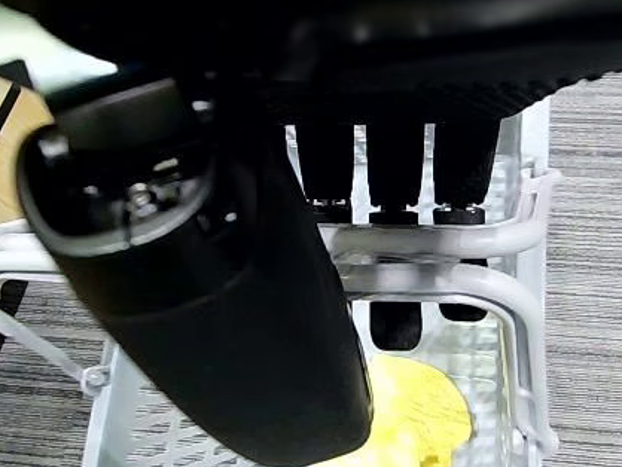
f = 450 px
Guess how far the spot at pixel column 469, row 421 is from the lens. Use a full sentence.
From where the picture was taken, the spot at pixel column 469, row 421 is about 42.2 cm away.
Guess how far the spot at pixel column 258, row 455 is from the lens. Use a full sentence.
From where the picture was taken, the spot at pixel column 258, row 455 is about 8.3 cm away.
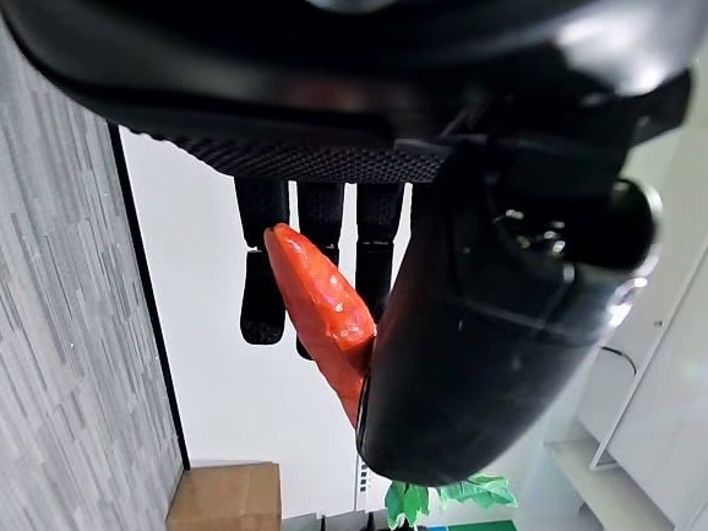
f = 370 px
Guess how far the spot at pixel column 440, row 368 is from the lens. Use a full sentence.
From where the picture was taken, the spot at pixel column 440, row 368 is about 6.4 cm away.
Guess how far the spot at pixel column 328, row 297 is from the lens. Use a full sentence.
From where the picture was taken, the spot at pixel column 328, row 297 is about 10.1 cm away.
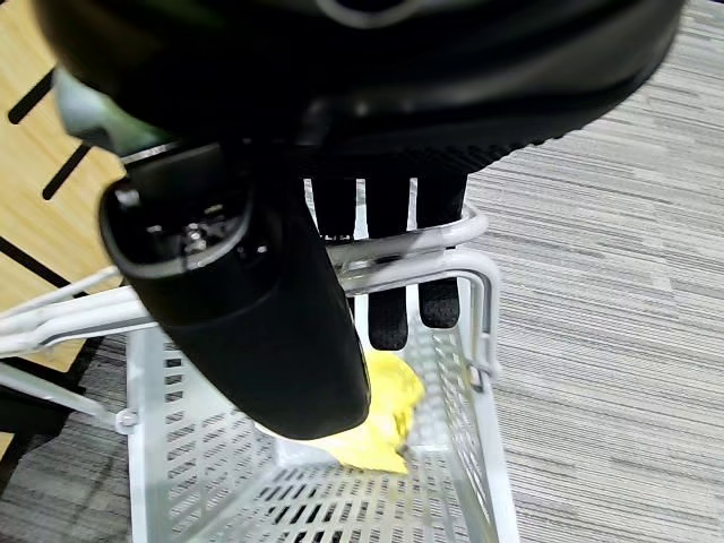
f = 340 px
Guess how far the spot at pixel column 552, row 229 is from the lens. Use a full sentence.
From where the picture was taken, the spot at pixel column 552, row 229 is about 80.7 cm away.
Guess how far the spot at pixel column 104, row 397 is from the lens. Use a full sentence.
From where the picture was taken, the spot at pixel column 104, row 397 is about 59.5 cm away.
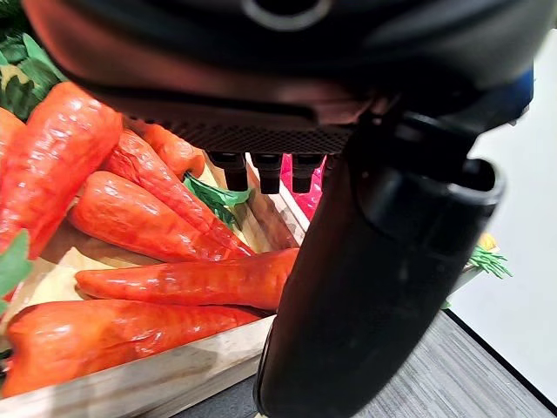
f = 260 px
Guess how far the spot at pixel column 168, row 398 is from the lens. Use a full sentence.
From where the picture was taken, the spot at pixel column 168, row 398 is about 9.3 cm away.
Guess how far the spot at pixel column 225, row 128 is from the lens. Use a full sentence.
From where the picture was taken, the spot at pixel column 225, row 128 is about 6.4 cm away.
